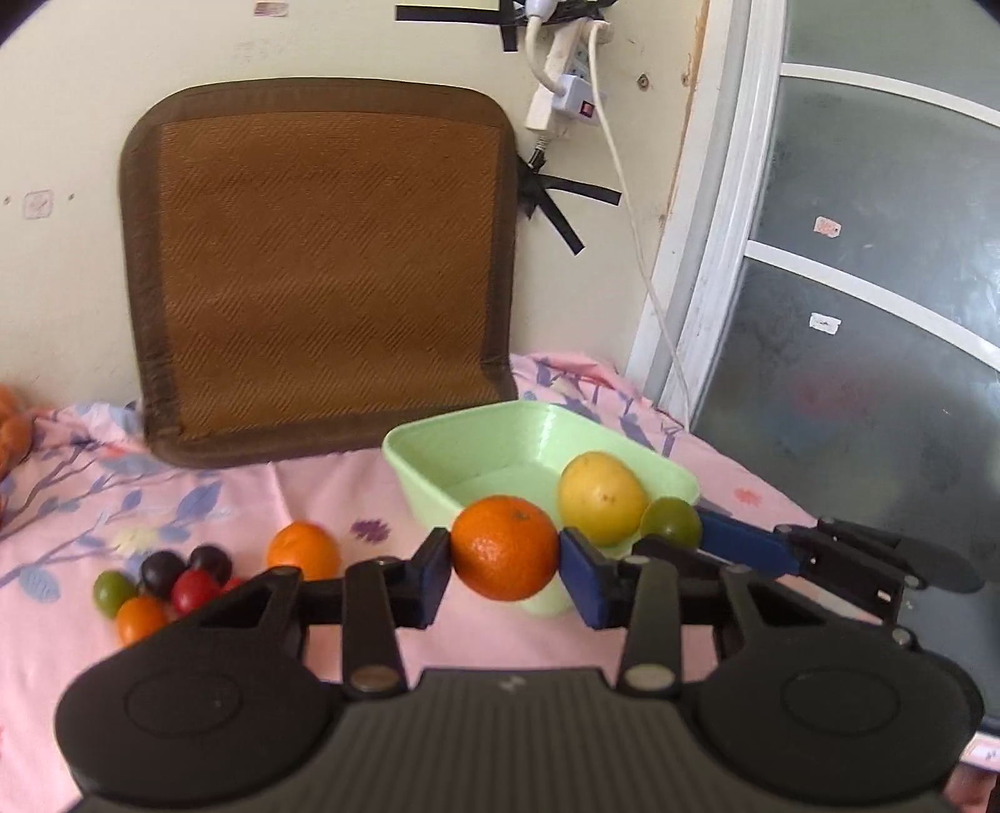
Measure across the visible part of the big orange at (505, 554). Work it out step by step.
Real span ~ 3.5 cm
Endpoints: (505, 495), (505, 600)
Span in pixels = 600 - 495 = 105 px
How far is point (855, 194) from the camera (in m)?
0.384
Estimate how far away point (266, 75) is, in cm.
26.9
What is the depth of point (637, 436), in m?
0.477
